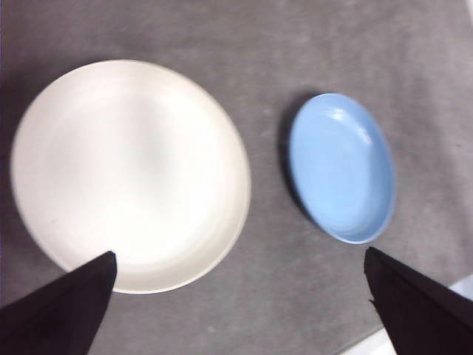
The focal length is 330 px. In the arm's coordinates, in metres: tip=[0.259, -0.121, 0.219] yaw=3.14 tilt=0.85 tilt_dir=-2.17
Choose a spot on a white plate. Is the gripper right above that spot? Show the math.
White plate: at (129, 174)
Spot straight below the gripper: (116, 274)
Offset right in the image ≈ 0.001 m
Offset up in the image ≈ 0.087 m
Image right, in the arm's axes = (cos(yaw), sin(yaw)) = (cos(3.14), sin(3.14)) = (-1.000, 0.002)
Image up, in the arm's axes = (-sin(yaw), cos(yaw)) = (-0.002, -1.000)
Move = offset right · image right + offset up · image up = 0.001 · (-1.000, 0.002) + 0.087 · (-0.002, -1.000) = (-0.001, -0.087) m
Target = tip + move = (0.259, -0.121) + (-0.001, -0.087) = (0.258, -0.208) m
Length of the move = √((-0.001)² + (-0.087)²) = 0.087 m
Lined up (within 0.02 m)? 0.087 ≥ 0.02, so no
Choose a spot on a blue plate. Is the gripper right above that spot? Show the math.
Blue plate: at (341, 169)
Spot straight below the gripper: (116, 274)
Offset right in the image ≈ 0.284 m
Offset up in the image ≈ 0.141 m
Image right, in the arm's axes = (cos(yaw), sin(yaw)) = (cos(3.14), sin(3.14)) = (-1.000, 0.002)
Image up, in the arm's axes = (-sin(yaw), cos(yaw)) = (-0.002, -1.000)
Move = offset right · image right + offset up · image up = 0.284 · (-1.000, 0.002) + 0.141 · (-0.002, -1.000) = (-0.284, -0.140) m
Target = tip + move = (0.259, -0.121) + (-0.284, -0.140) = (-0.025, -0.261) m
Length of the move = √((-0.284)² + (-0.140)²) = 0.317 m
Lined up (within 0.02 m)? 0.317 ≥ 0.02, so no
